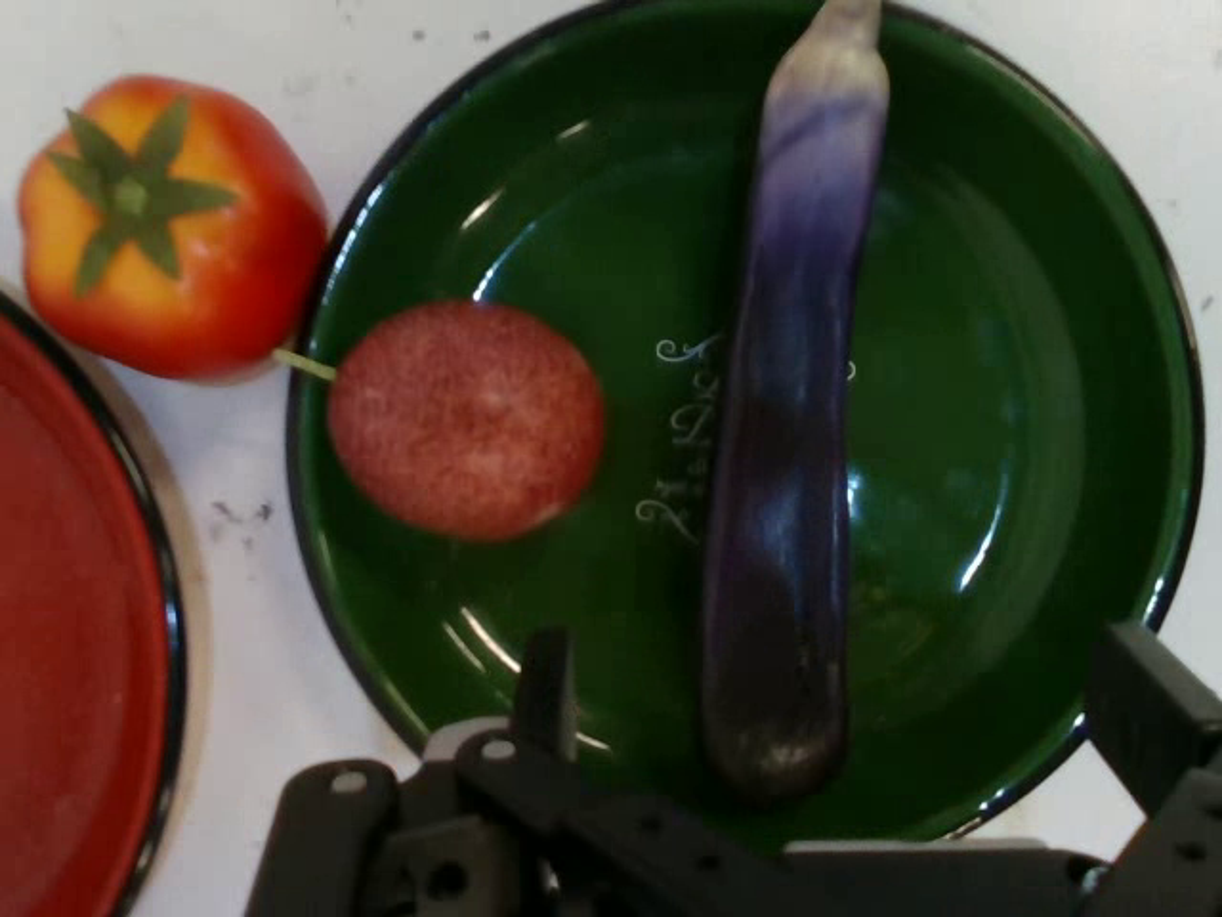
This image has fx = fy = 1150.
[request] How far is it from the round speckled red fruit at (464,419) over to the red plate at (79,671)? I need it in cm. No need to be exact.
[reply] 15 centimeters
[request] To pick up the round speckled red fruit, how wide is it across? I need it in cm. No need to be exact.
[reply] 7 centimeters
